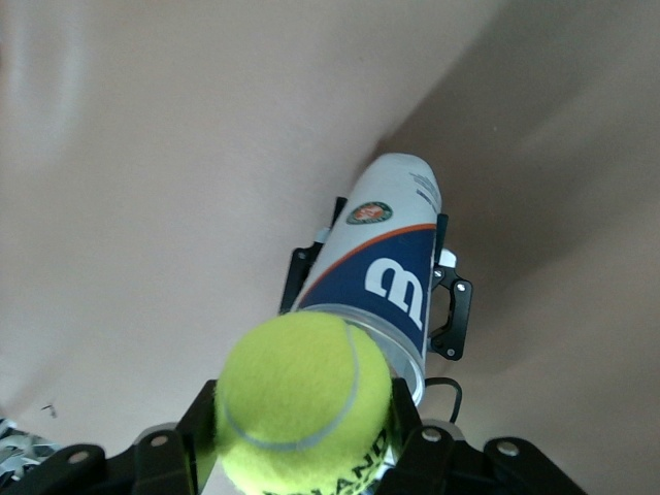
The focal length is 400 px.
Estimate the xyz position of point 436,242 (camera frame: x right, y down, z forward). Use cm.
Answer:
(7.2, -0.4, 27.5)

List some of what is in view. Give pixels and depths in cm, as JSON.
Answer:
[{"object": "ball", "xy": [300, 397], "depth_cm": 12.2}]

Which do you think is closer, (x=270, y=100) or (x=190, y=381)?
(x=270, y=100)

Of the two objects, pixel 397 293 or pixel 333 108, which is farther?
pixel 333 108

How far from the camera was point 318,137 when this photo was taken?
0.35 m

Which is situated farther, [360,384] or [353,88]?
[353,88]

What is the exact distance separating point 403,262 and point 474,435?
1.519 ft

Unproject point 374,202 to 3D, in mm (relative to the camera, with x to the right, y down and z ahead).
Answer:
(26, -29, 248)

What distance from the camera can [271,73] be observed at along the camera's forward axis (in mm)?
322

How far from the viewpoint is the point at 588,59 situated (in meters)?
0.26

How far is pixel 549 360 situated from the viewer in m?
0.44

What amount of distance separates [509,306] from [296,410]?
34.3 centimetres

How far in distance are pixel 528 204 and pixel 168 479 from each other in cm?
32.9

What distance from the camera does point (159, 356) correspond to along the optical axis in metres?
0.65

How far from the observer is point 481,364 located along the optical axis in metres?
0.47

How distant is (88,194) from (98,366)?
16.83 inches

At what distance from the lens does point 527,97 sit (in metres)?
0.28

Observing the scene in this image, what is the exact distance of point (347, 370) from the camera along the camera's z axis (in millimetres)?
130
